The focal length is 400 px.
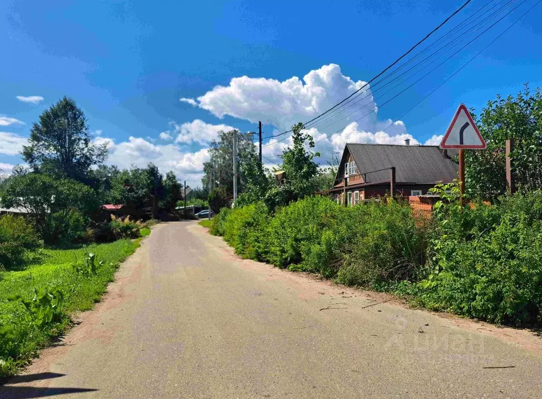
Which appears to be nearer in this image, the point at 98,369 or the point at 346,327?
the point at 98,369

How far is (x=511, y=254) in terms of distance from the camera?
5318mm

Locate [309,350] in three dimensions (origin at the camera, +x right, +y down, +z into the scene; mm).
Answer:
(460, 1800, 4727)

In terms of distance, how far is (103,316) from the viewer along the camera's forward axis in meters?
7.16

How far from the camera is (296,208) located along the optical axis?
1237 cm

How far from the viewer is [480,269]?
17.7ft

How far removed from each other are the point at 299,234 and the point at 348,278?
9.07ft

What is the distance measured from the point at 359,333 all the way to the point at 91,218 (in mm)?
33882

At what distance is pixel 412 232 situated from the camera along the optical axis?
7.73 m

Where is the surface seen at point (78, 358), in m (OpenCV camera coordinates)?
(-2.37, 1.96, 4.90)

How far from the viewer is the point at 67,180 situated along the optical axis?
2711 cm

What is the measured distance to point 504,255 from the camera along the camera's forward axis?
17.3 feet

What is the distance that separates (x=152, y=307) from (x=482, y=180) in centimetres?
748

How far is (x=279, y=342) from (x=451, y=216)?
3482 millimetres

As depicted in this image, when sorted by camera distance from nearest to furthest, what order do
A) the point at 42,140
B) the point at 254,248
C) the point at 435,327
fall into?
1. the point at 435,327
2. the point at 254,248
3. the point at 42,140

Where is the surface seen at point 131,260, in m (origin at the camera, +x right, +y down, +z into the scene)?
(-5.75, 2.52, 16.39)

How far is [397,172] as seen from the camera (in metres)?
36.6

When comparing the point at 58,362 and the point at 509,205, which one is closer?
the point at 58,362

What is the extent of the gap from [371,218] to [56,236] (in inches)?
915

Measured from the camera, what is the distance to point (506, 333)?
16.5ft

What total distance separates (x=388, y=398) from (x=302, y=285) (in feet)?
18.3

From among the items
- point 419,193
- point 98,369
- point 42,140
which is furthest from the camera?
point 42,140

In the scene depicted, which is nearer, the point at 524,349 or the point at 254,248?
the point at 524,349
